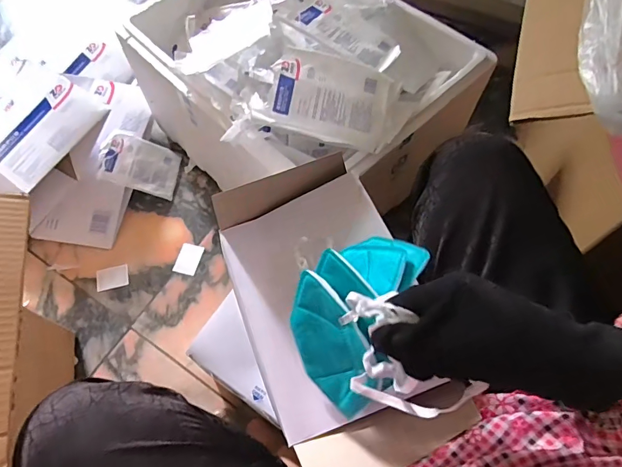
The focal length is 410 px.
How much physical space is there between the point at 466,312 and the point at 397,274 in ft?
0.430

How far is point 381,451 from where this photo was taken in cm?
39.0

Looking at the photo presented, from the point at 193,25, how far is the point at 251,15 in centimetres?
19.8

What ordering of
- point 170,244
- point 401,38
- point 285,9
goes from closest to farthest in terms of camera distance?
point 285,9
point 401,38
point 170,244

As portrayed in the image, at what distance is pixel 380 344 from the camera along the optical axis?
0.275 metres

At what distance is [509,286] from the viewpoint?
1.300 feet

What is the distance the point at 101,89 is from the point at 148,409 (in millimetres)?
910

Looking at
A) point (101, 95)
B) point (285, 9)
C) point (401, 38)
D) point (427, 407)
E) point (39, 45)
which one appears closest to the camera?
point (427, 407)

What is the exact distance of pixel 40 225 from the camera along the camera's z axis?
0.881 metres

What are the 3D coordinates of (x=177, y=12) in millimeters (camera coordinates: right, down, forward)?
(-274, -453, 825)

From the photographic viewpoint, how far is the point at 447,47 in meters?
0.737

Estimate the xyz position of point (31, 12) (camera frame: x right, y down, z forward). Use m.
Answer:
(-0.895, -0.705, 1.250)

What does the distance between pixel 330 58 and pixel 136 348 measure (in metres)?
0.639

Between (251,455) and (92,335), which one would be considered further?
(92,335)

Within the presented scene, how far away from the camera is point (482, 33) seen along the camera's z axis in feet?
3.661

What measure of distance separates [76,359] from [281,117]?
0.619 metres

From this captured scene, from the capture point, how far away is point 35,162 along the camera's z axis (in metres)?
0.846

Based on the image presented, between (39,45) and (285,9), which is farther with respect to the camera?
(39,45)

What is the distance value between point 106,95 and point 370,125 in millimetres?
748

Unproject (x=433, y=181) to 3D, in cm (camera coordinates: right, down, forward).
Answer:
(13.3, -5.7, 46.2)

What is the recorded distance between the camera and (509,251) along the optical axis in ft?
1.329

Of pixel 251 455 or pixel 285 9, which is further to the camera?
pixel 285 9

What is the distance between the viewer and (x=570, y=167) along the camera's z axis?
0.721 m
